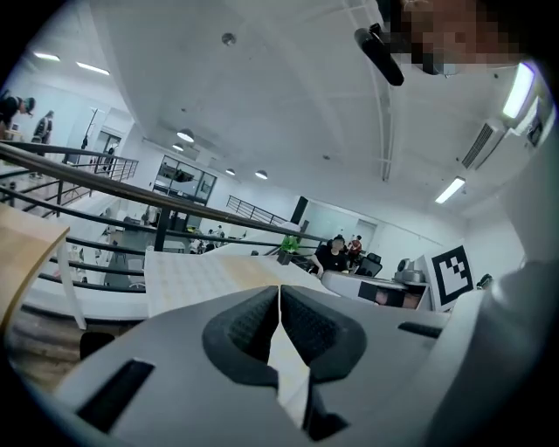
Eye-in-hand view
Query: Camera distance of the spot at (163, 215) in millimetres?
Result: ~683 mm
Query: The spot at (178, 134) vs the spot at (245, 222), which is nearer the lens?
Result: the spot at (245, 222)
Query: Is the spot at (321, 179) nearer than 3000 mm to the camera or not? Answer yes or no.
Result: no
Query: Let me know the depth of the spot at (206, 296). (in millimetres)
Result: ~456 mm
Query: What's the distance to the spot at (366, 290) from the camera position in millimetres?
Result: ~123 mm
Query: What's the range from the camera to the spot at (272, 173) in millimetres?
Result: ~5355 mm
